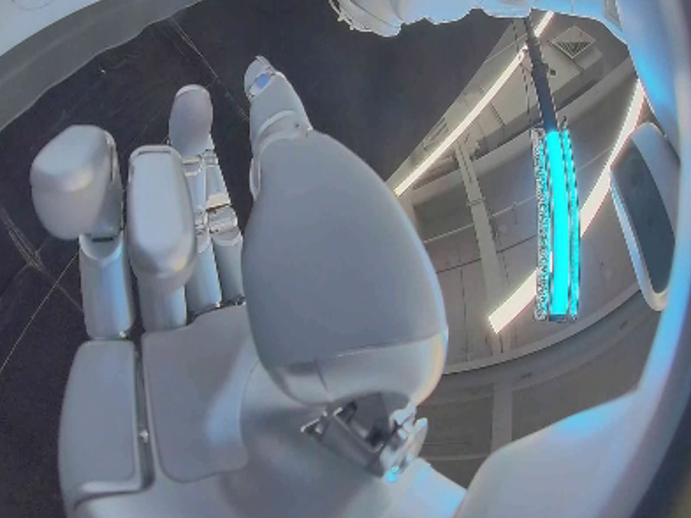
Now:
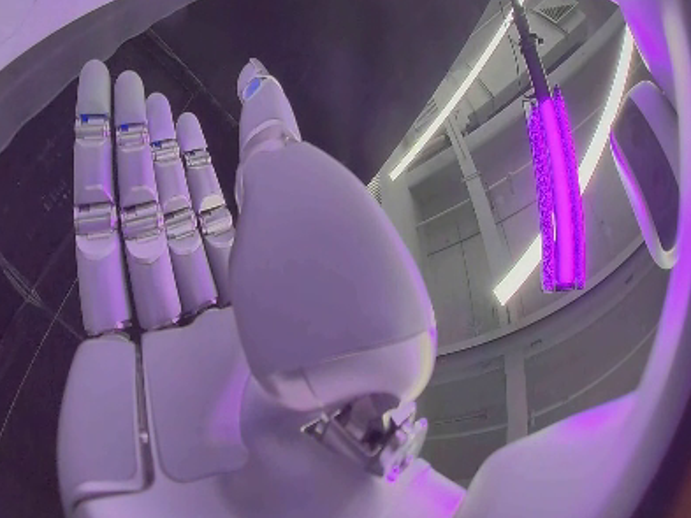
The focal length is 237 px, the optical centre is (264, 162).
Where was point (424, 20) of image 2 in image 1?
[440, 39]
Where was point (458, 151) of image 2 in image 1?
[464, 175]
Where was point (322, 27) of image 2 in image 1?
[339, 34]
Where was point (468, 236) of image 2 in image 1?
[468, 261]
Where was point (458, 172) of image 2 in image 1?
[463, 196]
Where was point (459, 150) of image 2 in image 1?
[466, 173]
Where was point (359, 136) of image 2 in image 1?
[367, 146]
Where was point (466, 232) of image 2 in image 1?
[467, 257]
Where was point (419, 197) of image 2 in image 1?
[422, 216]
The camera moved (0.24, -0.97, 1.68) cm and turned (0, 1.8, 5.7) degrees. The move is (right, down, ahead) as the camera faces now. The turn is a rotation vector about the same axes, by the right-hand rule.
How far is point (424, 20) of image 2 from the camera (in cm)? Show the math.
Same point in image 1: (440, 39)
Lens distortion: too large to triangulate
Depth by eye: about 93.5 cm
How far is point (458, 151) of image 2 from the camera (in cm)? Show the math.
Same point in image 1: (464, 175)
Lens distortion: too large to triangulate
Depth by eye: about 197.0 cm
